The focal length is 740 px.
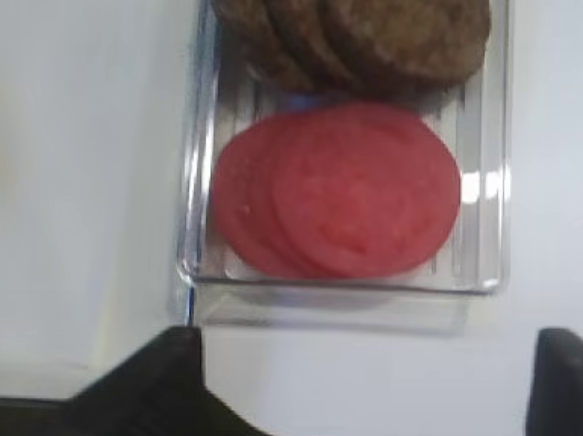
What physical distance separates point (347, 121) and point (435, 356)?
0.11 metres

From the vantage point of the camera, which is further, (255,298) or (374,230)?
(255,298)

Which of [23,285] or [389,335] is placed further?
[23,285]

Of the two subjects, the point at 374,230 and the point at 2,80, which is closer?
the point at 374,230

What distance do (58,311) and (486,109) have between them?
0.22m

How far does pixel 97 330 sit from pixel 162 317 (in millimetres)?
30

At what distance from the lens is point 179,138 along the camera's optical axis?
0.36 meters

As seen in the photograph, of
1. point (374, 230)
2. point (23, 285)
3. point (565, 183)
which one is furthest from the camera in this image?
point (23, 285)

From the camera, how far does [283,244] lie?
310 mm

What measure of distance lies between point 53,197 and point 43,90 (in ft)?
0.18

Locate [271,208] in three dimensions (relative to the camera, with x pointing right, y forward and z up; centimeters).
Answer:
(-0.8, 31.6, 0.4)

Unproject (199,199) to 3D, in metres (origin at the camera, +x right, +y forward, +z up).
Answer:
(-0.042, 0.343, 0.009)

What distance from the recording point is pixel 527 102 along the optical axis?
34.5 centimetres

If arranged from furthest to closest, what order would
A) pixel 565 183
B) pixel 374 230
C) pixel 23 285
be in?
pixel 23 285 > pixel 565 183 > pixel 374 230

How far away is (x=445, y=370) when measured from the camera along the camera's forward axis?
32.7 cm

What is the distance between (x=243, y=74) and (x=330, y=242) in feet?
0.32

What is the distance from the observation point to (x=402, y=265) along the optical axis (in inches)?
12.11

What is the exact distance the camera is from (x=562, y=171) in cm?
33.6

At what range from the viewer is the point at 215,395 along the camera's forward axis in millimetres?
340

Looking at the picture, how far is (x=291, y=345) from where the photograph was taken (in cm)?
33.9

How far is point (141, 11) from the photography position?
0.38 metres

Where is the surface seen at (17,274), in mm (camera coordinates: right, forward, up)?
(-126, 360, -26)

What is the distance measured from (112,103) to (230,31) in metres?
0.08
